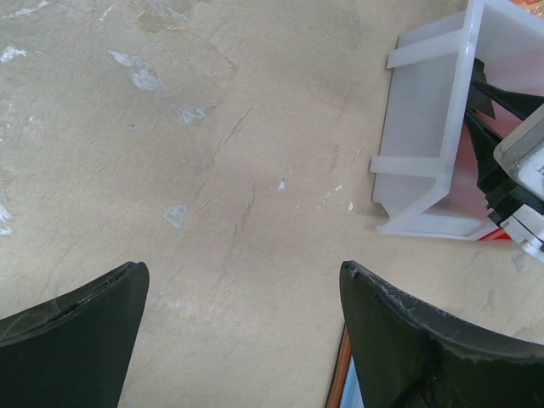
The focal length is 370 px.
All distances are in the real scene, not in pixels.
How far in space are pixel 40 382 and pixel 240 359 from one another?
238mm

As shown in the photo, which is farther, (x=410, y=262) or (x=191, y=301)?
(x=410, y=262)

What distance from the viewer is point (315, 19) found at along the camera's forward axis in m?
0.28

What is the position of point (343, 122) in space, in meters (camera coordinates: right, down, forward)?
(0.060, -0.068, 0.307)

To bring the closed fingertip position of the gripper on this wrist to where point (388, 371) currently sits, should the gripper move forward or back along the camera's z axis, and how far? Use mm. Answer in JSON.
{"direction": "back", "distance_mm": 52}

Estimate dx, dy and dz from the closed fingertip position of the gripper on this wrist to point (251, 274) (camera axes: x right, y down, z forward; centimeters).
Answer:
(-0.5, 2.9, 13.9)

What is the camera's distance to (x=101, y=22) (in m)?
0.22

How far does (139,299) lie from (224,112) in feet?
0.53

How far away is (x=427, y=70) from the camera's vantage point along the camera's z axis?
28.3 centimetres

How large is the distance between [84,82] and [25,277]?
0.409 feet

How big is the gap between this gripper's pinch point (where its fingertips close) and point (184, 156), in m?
0.13

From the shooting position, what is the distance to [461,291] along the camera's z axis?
16.02 inches

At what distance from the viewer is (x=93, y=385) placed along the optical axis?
0.319ft

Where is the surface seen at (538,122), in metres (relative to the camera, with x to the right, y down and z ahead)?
(0.117, -0.036, 0.163)

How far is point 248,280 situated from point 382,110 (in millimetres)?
186

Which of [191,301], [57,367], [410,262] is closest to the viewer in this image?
[57,367]

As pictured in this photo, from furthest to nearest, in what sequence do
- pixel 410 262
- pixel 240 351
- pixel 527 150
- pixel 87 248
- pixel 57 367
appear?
pixel 410 262
pixel 240 351
pixel 87 248
pixel 527 150
pixel 57 367

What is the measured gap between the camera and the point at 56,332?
79mm

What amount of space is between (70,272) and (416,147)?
263mm

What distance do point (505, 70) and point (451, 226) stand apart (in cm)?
14.9

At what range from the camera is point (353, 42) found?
300mm

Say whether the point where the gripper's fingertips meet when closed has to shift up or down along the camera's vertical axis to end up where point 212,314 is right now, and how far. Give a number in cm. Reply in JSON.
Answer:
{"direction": "down", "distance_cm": 5.8}

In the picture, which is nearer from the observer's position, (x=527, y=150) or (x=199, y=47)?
(x=527, y=150)

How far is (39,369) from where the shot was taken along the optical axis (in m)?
0.07

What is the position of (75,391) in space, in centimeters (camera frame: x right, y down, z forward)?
(-4.9, 4.6, 8.8)

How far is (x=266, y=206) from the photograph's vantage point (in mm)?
285

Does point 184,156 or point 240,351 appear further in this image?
point 240,351
